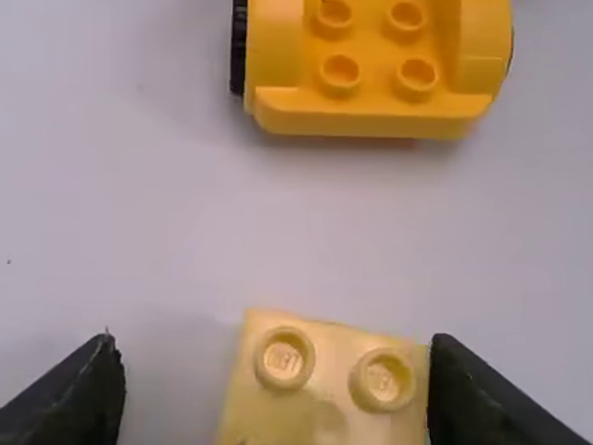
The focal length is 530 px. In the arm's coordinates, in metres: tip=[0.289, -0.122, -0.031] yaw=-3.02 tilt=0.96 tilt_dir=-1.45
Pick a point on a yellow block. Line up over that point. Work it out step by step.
Yellow block: pixel (325, 408)
Spot straight below the gripper: (268, 365)
Error right in the image ≈ 0.008 m
Error up in the image ≈ -0.008 m
Image right, in the arm's axes = (cos(yaw), sin(yaw)) = (cos(-3.02), sin(-3.02)) = (-0.993, -0.121)
Image up, in the arm's axes = (-sin(yaw), cos(yaw)) = (0.121, -0.993)
Move = error right × image right + error up × image up = 0.008 × (-0.993, -0.121) + (-0.008) × (0.121, -0.993) = (-0.009, 0.007) m
Target = tip + move = (0.289, -0.122) + (-0.009, 0.007) = (0.280, -0.115) m
Length of the move = √((-0.009)² + 0.007²) = 0.011 m
Lined up already (within 0.02 m)? 0.011 < 0.02, so yes
